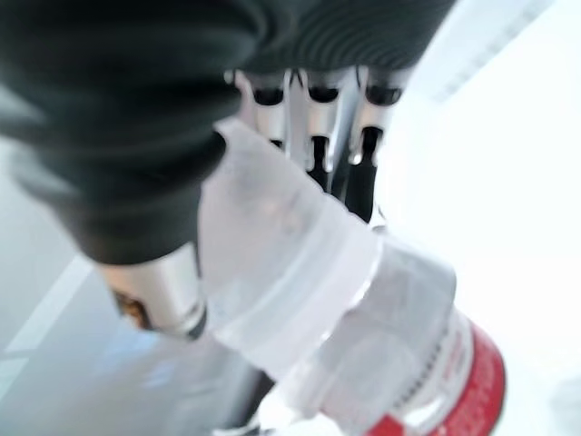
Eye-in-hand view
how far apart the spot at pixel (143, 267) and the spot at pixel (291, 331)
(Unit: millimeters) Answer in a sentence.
Measured point to point, the spot at pixel (143, 267) and the spot at pixel (291, 331) are 59 millimeters apart.
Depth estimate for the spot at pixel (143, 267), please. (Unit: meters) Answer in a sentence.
From the viewpoint of this photo, the spot at pixel (143, 267) is 0.071 meters away.
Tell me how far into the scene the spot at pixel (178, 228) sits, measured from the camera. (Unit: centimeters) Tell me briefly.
The depth of the spot at pixel (178, 228) is 6.8 centimeters.
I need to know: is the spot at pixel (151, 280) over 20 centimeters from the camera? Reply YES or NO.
NO.
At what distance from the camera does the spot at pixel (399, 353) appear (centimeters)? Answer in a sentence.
The distance from the camera to the spot at pixel (399, 353) is 10.5 centimeters.
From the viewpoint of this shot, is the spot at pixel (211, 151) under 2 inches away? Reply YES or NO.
NO.
